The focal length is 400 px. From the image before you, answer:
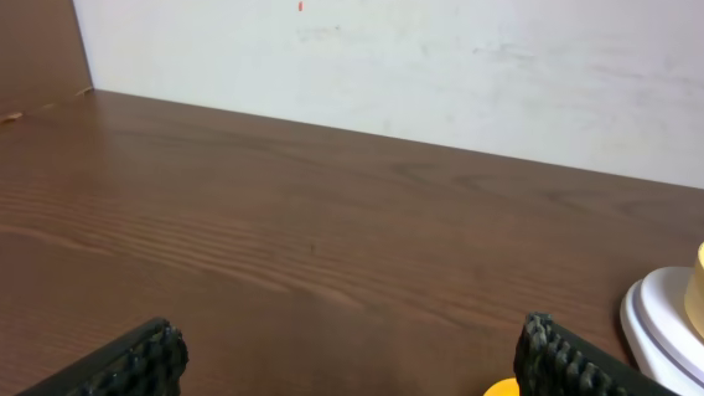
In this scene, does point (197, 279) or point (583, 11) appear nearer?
point (197, 279)

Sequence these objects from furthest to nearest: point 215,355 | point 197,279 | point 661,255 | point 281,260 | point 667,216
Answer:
point 667,216, point 661,255, point 281,260, point 197,279, point 215,355

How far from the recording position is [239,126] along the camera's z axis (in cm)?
59.1

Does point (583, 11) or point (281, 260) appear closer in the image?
point (281, 260)

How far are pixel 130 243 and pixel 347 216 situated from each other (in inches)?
8.03

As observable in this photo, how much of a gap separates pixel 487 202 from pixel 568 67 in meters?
0.22

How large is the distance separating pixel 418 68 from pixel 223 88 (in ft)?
0.97

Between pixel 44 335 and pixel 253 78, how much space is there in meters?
0.44

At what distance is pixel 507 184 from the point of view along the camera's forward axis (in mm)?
521

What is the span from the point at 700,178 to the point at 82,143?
841 mm

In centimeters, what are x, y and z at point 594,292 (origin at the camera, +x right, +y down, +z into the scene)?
(21.9, 8.5, 36.0)

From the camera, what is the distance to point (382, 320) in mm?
309

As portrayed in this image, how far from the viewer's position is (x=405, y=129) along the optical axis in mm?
605

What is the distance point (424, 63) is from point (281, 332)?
0.41 meters

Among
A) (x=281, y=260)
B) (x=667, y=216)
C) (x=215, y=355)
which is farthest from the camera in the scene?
(x=667, y=216)

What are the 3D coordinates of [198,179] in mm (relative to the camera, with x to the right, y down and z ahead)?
(-173, -21, 456)

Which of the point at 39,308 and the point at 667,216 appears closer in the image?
the point at 39,308

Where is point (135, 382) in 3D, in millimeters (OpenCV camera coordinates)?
(-41, 35, 76)

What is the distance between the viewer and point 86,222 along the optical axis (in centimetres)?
37.3

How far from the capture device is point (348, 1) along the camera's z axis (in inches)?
20.85

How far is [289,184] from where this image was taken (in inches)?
18.42

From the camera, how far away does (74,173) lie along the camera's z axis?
44.3cm

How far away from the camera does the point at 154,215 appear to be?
392 millimetres
